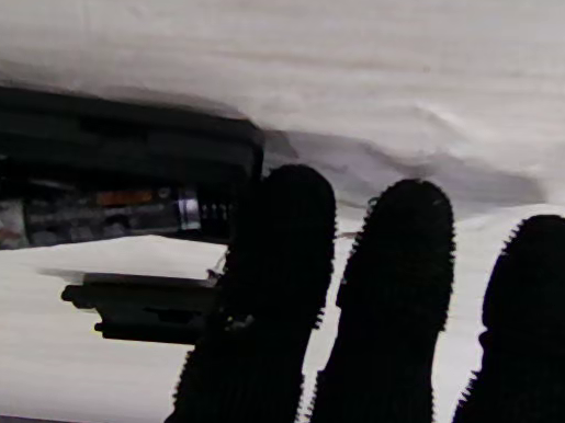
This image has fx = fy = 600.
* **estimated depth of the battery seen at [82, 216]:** 10.8 centimeters
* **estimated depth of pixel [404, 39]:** 8.7 centimeters
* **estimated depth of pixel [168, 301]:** 17.7 centimeters
